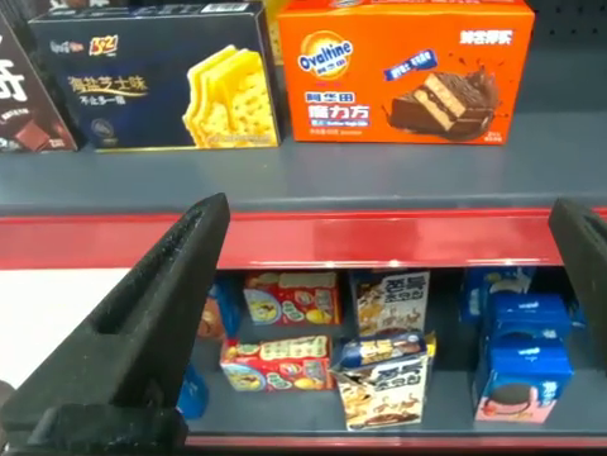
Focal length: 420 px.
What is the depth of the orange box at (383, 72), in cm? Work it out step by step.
Physical span ≈ 17.0 cm
Opposite edges: (285, 72), (521, 72)
Apparent span = 521 − 285 = 236 px
Depth = focal length × physical span ÷ apparent span = 420 × 17.0 ÷ 236 = 30.3 cm
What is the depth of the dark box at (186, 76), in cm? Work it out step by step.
Physical span ≈ 15.6 cm
Opposite edges: (58, 81), (273, 73)
Apparent span = √((273 − 58)² + (81 − 73)²) = 215 px
Depth = focal length × physical span ÷ apparent span = 420 × 15.6 ÷ 215 = 30.5 cm
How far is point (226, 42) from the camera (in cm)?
27.6
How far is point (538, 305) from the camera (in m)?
0.566
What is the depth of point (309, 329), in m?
0.674
